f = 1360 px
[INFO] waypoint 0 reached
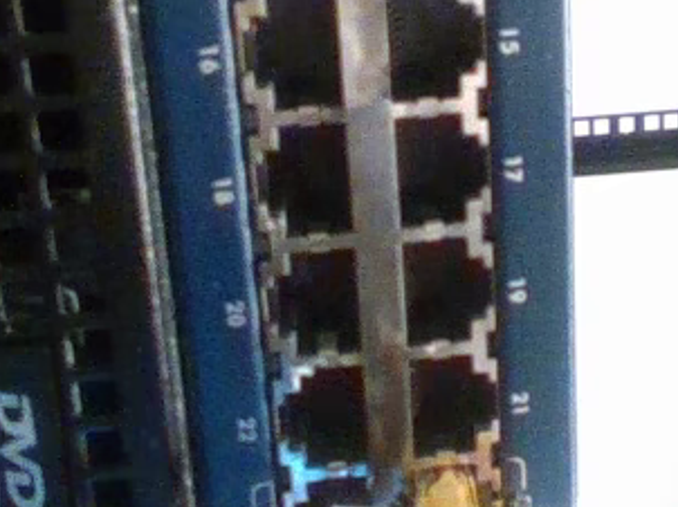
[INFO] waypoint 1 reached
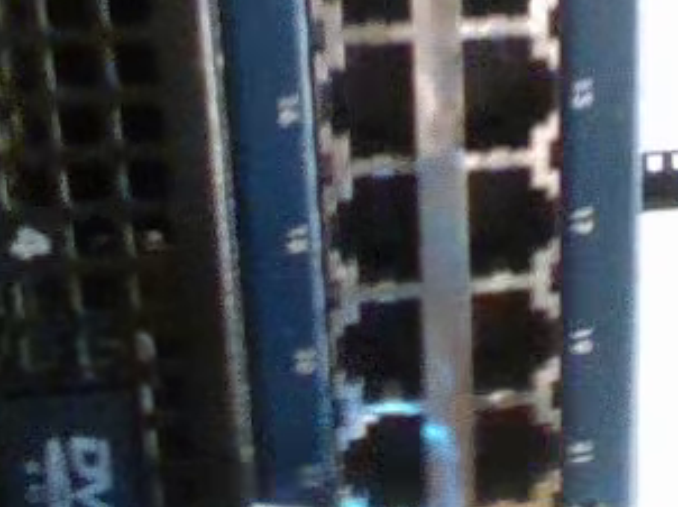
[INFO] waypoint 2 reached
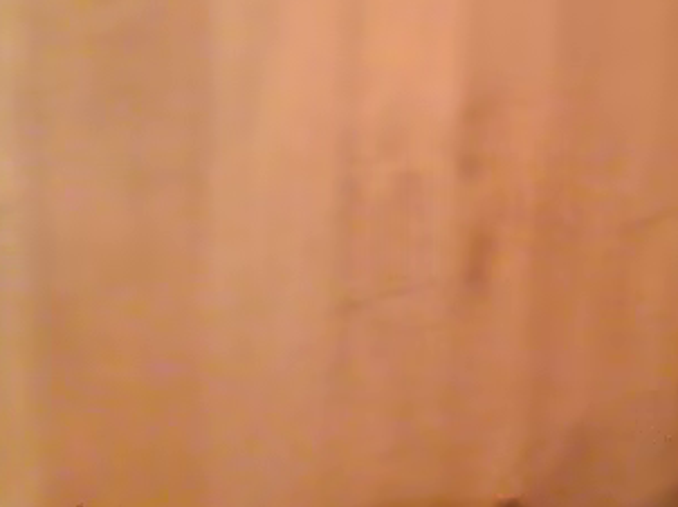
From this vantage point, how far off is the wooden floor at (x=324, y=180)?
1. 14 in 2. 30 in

2

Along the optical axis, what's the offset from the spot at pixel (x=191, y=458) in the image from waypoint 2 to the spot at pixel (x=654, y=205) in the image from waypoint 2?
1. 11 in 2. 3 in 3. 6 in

1

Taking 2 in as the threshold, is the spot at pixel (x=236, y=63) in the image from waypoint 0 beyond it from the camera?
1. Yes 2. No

1

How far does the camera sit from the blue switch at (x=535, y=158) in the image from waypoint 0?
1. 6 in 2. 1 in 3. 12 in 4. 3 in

1

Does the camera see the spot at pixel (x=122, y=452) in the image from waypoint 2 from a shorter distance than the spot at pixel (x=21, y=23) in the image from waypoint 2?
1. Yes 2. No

2

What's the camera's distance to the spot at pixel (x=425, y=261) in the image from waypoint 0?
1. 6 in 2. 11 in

1

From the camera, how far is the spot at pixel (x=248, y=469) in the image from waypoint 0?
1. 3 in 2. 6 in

2

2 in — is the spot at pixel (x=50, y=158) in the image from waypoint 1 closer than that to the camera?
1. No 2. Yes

1

